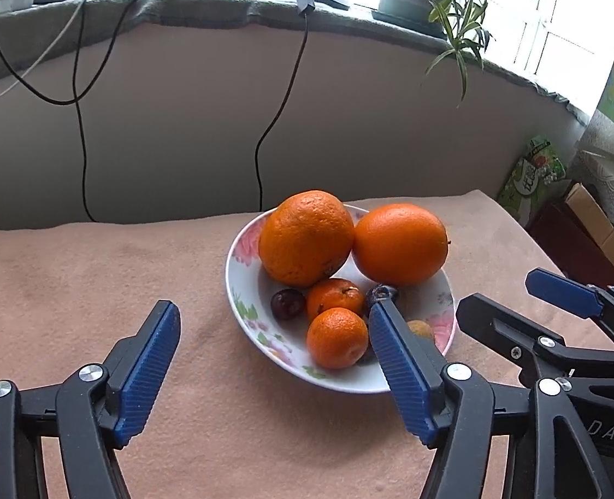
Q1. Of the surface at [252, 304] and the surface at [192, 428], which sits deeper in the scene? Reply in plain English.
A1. Of the surface at [252, 304] and the surface at [192, 428], the one farther from the camera is the surface at [252, 304].

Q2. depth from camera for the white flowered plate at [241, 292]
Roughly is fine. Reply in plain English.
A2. The white flowered plate at [241, 292] appears at a camera distance of 222 mm.

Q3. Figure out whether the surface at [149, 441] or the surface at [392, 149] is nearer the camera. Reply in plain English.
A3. From the camera's viewpoint, the closer of the surface at [392, 149] and the surface at [149, 441] is the surface at [149, 441].

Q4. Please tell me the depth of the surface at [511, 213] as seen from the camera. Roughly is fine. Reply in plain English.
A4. The surface at [511, 213] sits 779 mm from the camera.

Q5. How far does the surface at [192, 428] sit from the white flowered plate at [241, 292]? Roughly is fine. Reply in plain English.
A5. Going straight from the white flowered plate at [241, 292] to the surface at [192, 428] covers 97 mm.

